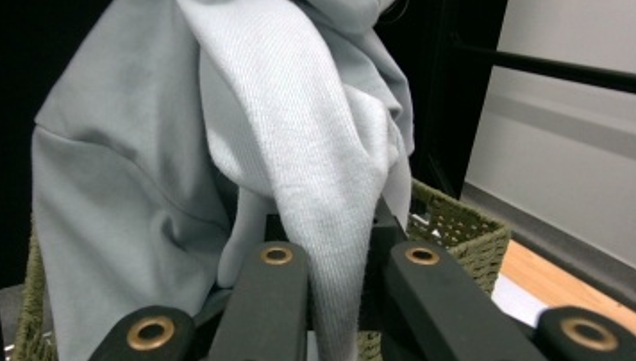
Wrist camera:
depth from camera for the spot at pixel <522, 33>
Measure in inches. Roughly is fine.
It's roughly 55 inches from the lens.
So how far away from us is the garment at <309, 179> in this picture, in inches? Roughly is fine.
It's about 3 inches away.
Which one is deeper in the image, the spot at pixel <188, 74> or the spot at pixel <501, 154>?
That would be the spot at pixel <501, 154>.
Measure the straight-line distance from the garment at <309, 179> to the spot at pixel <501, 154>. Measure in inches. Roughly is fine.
About 66 inches.
